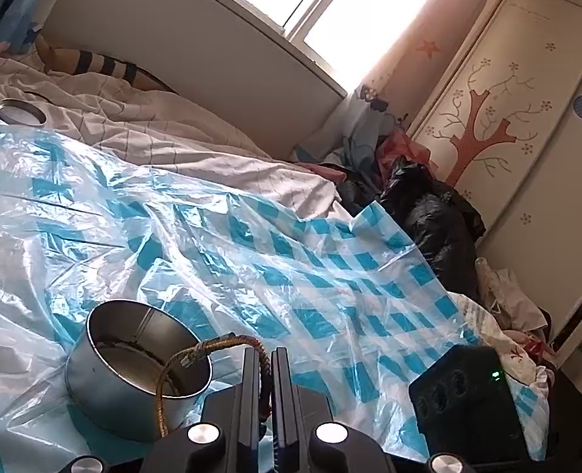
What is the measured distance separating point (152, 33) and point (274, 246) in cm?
74.7

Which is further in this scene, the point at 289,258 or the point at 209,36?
the point at 209,36

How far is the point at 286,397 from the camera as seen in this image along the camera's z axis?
9.5cm

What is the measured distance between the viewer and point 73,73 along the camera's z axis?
2.456 feet

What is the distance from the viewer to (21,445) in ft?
0.465

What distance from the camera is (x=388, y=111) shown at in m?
1.457

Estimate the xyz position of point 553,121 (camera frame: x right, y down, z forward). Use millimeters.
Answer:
(1255, -567, 1406)

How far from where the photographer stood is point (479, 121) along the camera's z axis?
1663 millimetres

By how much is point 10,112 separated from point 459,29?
1707 mm

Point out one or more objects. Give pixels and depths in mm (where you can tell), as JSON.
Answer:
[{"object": "round metal tin", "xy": [104, 397], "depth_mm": 194}, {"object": "braided gold-brown bracelet", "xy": [160, 404]}, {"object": "green light", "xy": [496, 374], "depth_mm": 191}, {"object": "wardrobe", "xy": [566, 143], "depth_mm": 1366}]

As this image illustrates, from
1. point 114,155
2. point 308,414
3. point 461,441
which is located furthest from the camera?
point 114,155

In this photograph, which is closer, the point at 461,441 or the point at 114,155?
the point at 461,441

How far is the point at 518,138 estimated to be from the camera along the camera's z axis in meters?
1.520

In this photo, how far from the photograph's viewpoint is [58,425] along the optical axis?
0.566 feet

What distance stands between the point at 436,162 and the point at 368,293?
49.82 inches

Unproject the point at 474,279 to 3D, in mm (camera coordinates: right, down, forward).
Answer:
(584, 126, 1086)

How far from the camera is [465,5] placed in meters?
1.342

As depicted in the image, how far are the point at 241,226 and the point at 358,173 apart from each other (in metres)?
0.907
